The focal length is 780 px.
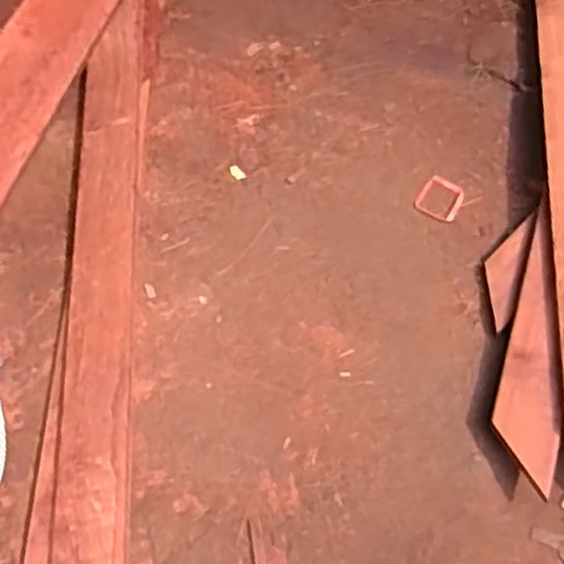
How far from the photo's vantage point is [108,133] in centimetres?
125.5

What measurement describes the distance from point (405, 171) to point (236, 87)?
341 millimetres

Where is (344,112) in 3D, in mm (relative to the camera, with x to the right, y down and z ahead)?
(106, -283, 1329)

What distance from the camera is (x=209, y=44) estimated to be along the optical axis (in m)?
1.43

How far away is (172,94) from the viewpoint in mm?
1377

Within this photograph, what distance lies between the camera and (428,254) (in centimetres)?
116.6

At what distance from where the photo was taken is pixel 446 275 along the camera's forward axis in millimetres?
1144

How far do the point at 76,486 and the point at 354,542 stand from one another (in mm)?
349

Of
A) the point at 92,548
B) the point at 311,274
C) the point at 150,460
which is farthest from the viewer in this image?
the point at 311,274

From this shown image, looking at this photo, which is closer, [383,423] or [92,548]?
[92,548]

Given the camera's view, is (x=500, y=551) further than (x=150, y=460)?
No

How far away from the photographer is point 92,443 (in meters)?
0.99

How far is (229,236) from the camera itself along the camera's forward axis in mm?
1216

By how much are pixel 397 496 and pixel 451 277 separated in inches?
13.53

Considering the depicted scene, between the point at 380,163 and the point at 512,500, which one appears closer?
the point at 512,500

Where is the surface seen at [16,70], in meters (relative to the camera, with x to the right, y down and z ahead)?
(-0.276, -0.219, 0.857)

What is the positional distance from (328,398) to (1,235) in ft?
1.83

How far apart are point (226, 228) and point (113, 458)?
415 millimetres

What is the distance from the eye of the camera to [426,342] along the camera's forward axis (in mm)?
1085

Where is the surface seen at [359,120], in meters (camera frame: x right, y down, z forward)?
(0.130, -0.269, 1.317)

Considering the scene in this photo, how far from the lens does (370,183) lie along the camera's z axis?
1.24 m

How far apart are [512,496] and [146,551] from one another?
463 millimetres

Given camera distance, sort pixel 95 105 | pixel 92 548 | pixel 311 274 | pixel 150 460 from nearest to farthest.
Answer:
pixel 92 548
pixel 150 460
pixel 311 274
pixel 95 105
